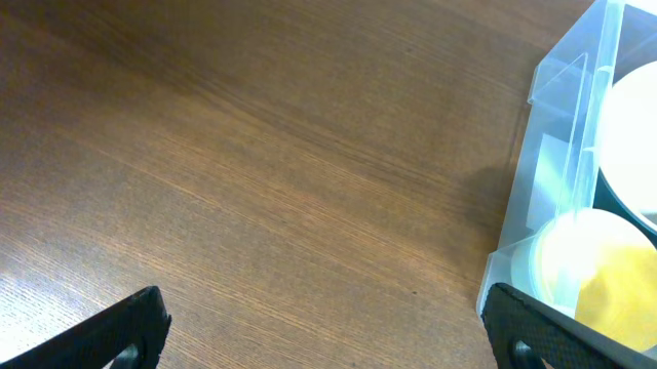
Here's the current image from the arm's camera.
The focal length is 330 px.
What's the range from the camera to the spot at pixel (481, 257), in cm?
Looks like 35.3 cm.
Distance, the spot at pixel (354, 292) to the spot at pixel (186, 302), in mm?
approx 160 mm
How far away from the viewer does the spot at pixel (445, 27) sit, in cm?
Depth: 44.4 cm.
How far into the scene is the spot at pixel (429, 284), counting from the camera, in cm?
Approximately 33.9 cm.
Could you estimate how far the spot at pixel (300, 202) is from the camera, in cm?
The camera is 35.1 cm from the spot at pixel (300, 202).
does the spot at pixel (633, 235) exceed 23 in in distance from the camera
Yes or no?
no
